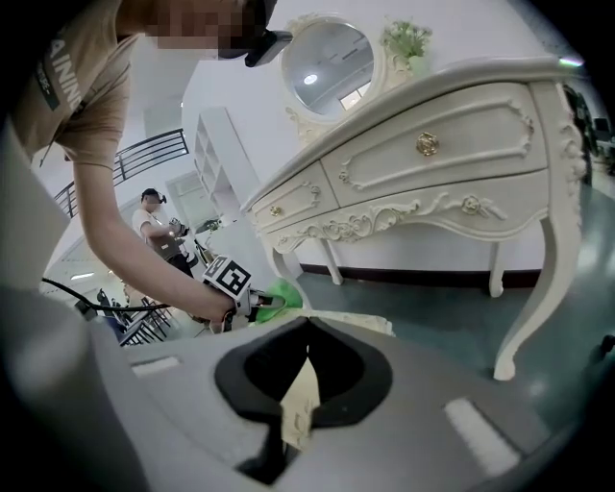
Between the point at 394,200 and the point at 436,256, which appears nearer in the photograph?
the point at 394,200

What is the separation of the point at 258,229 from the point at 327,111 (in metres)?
0.66

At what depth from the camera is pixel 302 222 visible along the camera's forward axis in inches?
17.02

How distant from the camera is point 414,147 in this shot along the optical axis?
0.16 m

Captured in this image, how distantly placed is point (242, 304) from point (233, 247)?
0.98 m

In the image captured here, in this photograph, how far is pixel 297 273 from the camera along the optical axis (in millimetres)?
1498

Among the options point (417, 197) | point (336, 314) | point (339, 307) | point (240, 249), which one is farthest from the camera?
point (240, 249)

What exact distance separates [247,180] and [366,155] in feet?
4.08

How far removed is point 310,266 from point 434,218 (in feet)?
4.01

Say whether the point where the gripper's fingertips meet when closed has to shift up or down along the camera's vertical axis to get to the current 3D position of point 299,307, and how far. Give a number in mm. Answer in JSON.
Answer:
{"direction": "down", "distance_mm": 118}

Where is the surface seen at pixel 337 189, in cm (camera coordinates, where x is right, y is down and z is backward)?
(6.9, -12.7, -30.9)

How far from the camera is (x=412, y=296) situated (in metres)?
0.68

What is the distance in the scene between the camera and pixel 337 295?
989 millimetres

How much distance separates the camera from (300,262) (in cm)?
151.4

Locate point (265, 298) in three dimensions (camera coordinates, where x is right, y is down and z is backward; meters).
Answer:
(-0.095, 0.120, -0.316)

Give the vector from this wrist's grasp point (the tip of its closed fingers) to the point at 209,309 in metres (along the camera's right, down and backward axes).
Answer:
(-0.180, 0.068, -0.126)

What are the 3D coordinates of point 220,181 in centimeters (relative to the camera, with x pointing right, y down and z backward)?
(-94.9, -71.5, -137.4)

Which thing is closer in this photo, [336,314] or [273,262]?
[336,314]

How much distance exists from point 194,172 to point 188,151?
622mm

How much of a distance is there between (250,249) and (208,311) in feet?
3.36

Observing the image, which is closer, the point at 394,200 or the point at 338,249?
the point at 394,200

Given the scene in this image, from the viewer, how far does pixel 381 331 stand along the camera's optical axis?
22.3cm

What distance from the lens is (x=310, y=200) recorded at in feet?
1.22

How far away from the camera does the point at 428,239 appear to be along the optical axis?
579mm

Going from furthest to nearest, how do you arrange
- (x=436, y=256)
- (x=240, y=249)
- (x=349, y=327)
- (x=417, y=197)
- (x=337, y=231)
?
(x=240, y=249), (x=436, y=256), (x=337, y=231), (x=417, y=197), (x=349, y=327)

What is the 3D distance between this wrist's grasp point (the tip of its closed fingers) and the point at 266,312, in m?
0.27

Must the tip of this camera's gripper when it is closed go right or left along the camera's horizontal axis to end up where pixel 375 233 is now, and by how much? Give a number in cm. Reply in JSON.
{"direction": "right", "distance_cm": 15.5}
